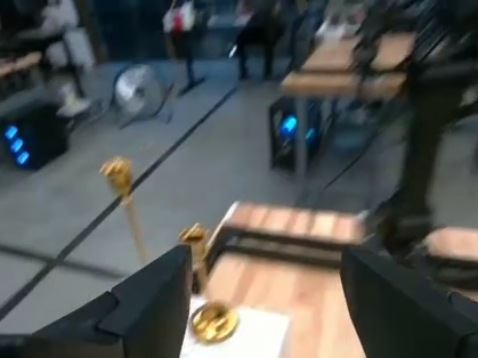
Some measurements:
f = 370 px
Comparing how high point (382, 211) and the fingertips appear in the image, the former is higher.
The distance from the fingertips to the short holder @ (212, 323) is 17.3 in.
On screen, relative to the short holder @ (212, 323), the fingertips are higher.
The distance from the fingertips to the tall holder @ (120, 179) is 14.0 in.
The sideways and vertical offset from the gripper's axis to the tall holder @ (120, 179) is 5.7 in left and 2.7 in down.
